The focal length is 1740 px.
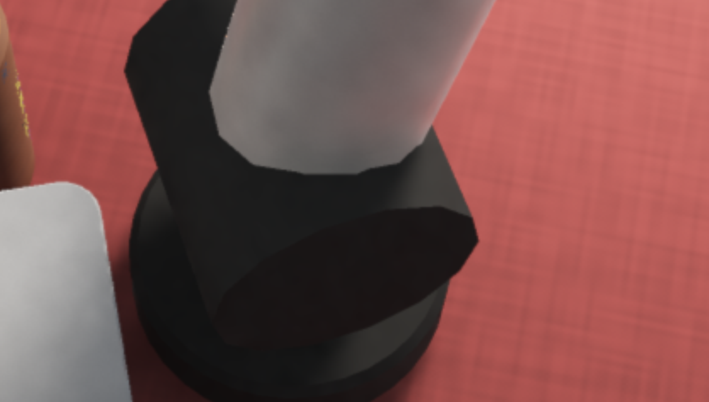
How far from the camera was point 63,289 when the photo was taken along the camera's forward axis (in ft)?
2.055

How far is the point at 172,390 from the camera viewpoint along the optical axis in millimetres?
748

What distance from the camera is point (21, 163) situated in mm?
759

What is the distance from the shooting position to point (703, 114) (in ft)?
2.720

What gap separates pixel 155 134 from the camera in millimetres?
667

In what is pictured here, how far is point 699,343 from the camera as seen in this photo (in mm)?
774

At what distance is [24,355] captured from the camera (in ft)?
2.013

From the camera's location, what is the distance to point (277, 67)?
57.8 centimetres
